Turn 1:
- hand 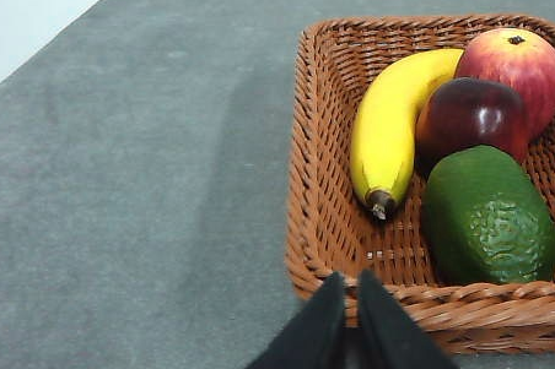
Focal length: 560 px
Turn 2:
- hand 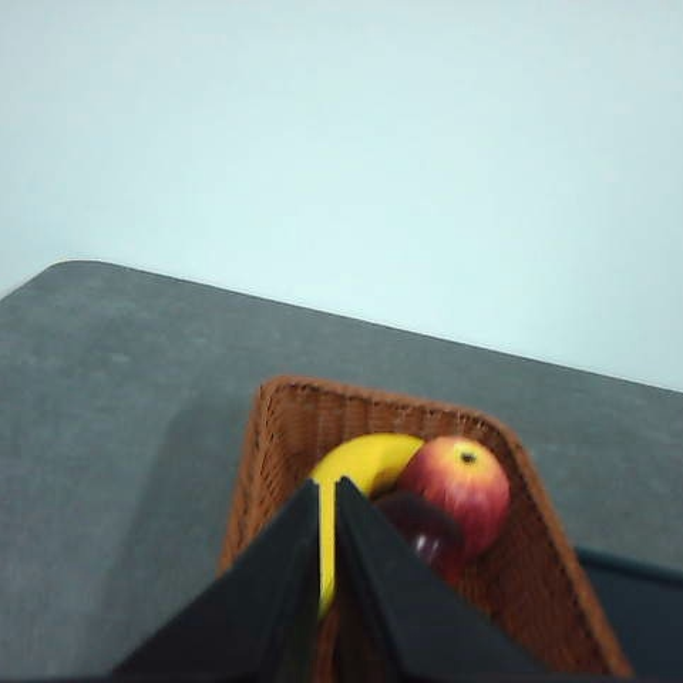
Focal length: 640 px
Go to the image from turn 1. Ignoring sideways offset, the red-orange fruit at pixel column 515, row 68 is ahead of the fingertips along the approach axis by 228 millimetres.
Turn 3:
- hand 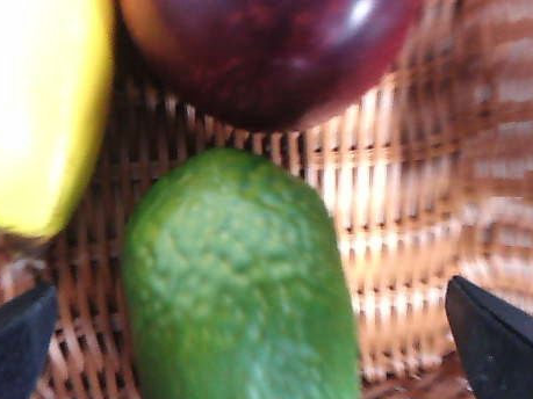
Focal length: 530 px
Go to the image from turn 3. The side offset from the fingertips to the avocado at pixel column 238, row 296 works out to 4 millimetres to the left.
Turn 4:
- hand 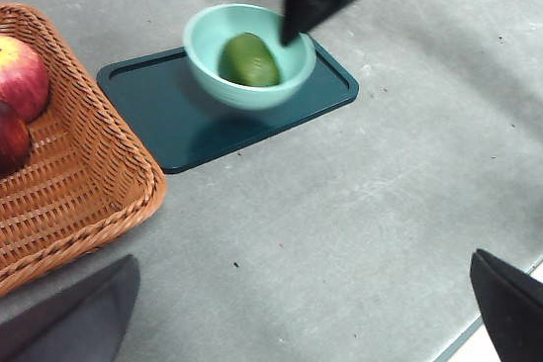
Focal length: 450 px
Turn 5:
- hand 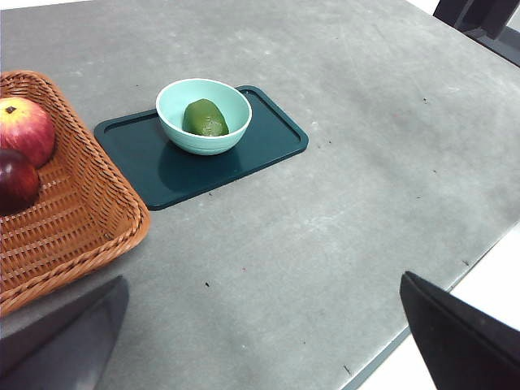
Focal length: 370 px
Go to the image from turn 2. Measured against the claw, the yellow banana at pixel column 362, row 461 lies right.
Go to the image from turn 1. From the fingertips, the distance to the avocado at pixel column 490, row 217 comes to 127 millimetres.
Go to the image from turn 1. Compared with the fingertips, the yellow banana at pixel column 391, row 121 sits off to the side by 22 millimetres to the right.
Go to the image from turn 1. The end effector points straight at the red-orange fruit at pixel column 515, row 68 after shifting 97 millimetres to the right and 2 millimetres up.
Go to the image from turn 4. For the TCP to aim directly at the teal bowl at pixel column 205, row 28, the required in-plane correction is 106 millimetres to the left and 33 millimetres up.
